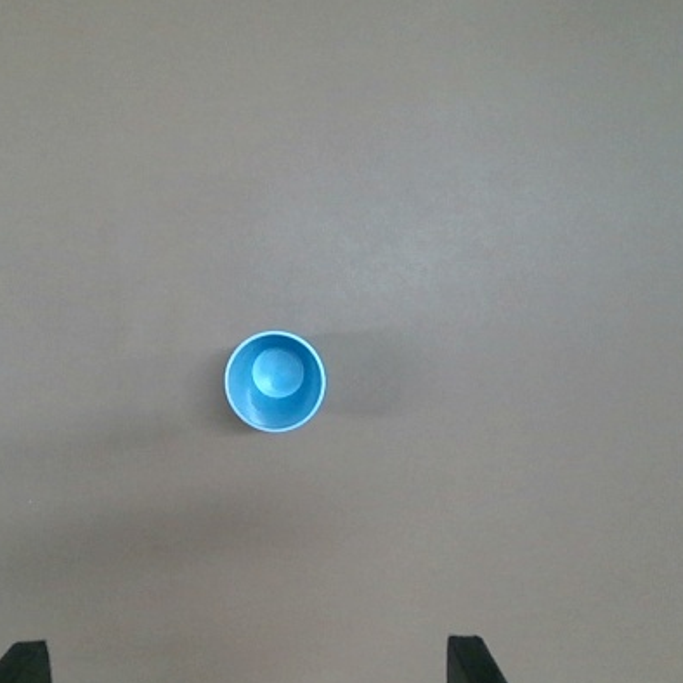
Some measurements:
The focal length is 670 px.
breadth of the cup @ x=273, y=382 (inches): 3.3
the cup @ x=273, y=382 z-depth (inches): 23.5
